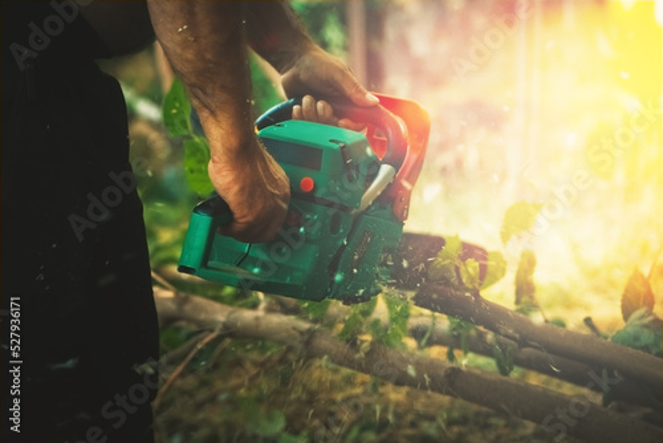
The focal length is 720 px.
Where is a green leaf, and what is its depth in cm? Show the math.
Position in the image: (525, 281)
Edges: (524, 312), (527, 250)
Apparent size = √((527 - 524)² + (312 - 250)²) = 62 px
Physical size ≈ 8.0 cm
Distance from the camera = focal length × physical size / apparent size = 720 × 8.0 / 62 = 92.9 cm
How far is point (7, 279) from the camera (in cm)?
71.4
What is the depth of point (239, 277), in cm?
68.1
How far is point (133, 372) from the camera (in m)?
0.830
